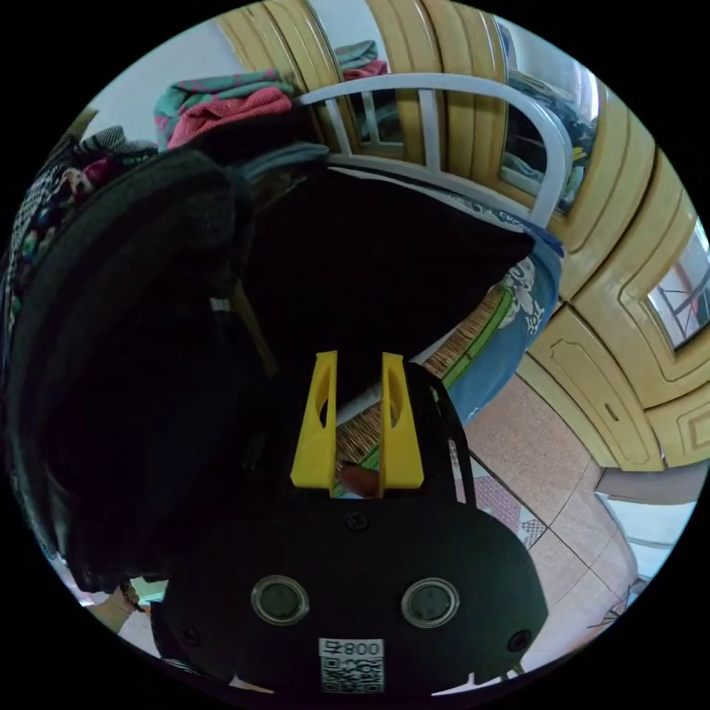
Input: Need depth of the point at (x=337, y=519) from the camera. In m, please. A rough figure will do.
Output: roughly 0.05 m
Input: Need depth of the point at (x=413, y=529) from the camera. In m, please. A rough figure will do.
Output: roughly 0.04 m
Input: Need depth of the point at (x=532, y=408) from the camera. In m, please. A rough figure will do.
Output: roughly 0.69 m
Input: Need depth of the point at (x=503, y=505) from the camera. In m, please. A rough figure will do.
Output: roughly 0.57 m
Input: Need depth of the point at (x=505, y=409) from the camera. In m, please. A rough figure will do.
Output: roughly 0.73 m
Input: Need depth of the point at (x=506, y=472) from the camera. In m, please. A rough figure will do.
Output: roughly 0.62 m
